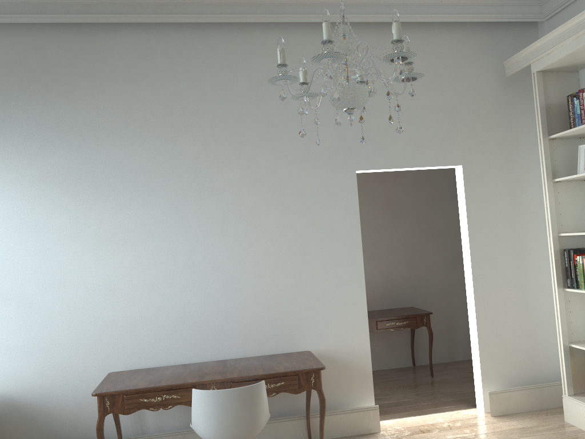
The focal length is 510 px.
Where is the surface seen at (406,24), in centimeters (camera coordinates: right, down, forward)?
(93, -160, 415)

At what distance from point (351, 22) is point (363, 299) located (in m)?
2.22

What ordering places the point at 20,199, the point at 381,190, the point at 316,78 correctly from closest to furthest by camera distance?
the point at 316,78 → the point at 20,199 → the point at 381,190

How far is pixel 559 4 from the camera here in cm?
403

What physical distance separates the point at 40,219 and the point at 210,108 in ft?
4.81

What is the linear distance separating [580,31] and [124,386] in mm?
3706

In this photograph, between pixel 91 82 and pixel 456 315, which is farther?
pixel 456 315

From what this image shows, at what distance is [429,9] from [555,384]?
10.4 ft

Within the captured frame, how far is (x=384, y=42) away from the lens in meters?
4.11

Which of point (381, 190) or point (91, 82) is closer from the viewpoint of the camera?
point (91, 82)

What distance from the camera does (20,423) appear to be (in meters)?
3.52

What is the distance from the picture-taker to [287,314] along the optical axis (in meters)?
3.86

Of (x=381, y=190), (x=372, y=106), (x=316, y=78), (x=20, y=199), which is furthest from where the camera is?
(x=381, y=190)

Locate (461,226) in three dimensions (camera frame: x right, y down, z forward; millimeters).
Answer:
(1413, 60, 4227)

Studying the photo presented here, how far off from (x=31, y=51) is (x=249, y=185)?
185 centimetres

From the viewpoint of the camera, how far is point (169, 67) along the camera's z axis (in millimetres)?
3829

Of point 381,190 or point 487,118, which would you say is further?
point 381,190

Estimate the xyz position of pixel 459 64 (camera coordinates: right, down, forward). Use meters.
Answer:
(1.38, -1.28, 4.21)

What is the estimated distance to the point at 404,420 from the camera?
4015mm

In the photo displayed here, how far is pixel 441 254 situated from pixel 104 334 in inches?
148

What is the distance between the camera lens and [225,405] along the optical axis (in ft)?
8.94

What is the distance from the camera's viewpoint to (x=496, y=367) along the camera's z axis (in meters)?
4.10

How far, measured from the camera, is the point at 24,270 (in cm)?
358
